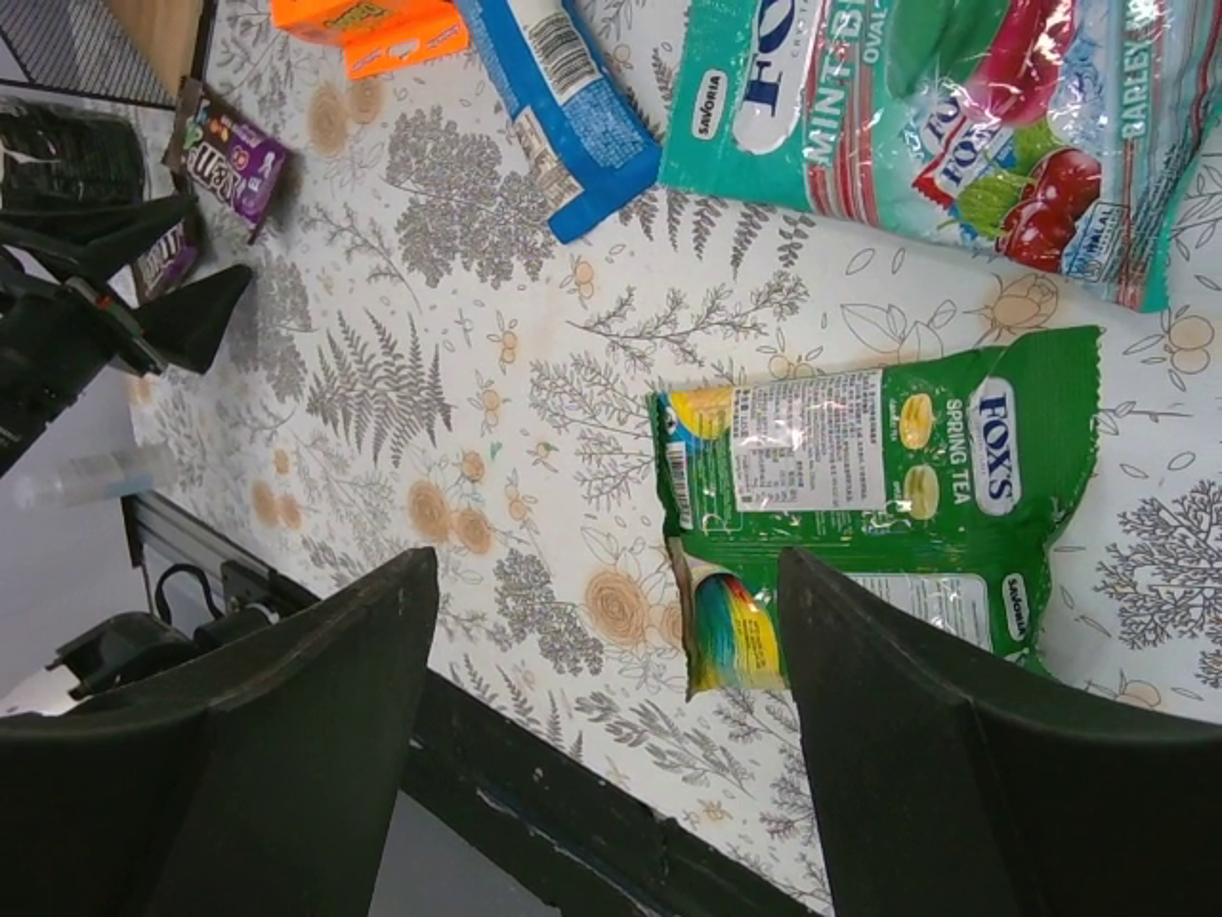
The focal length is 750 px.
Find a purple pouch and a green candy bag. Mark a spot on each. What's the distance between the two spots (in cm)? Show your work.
Purple pouch: at (218, 148), depth ≈ 49.0 cm
Green candy bag: at (930, 478), depth ≈ 24.5 cm
Offset in the image plane ≈ 42.2 cm
Depth offset = 49.0 - 24.5 = 24.5 cm
Total distance = √(offset in the image plane² + depth offset²) = √(42.2² + 24.5²) = 48.8 cm
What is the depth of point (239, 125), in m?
0.478
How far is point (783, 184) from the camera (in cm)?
26.0
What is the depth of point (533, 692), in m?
0.438
